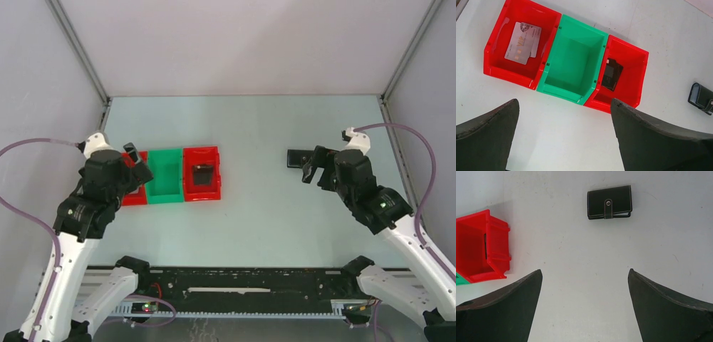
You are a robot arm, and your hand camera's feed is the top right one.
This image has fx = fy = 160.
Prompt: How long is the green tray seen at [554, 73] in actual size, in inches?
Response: 7.4 in.

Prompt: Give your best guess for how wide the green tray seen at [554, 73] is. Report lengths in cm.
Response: 11.9 cm.

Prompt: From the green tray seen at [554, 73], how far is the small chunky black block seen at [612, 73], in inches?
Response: 6.6 in.

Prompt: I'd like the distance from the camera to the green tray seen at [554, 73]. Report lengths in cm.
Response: 41.4 cm.

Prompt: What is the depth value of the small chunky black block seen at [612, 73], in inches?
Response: 17.8 in.

